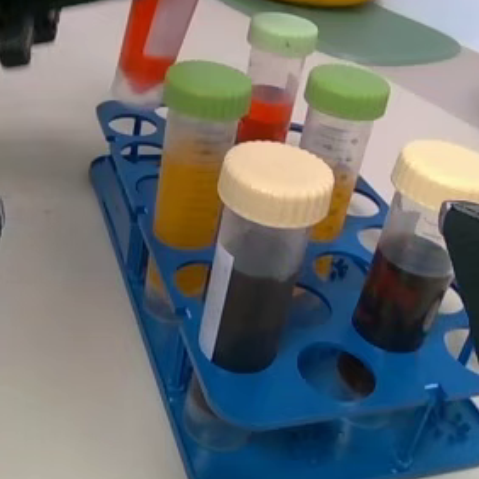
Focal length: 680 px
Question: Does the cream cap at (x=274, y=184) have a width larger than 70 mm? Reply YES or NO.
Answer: NO

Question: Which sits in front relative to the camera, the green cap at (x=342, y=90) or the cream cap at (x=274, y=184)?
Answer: The cream cap

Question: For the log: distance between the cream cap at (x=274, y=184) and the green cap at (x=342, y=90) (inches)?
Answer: 3.7 in

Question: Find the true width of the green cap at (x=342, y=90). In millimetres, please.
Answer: 33 mm

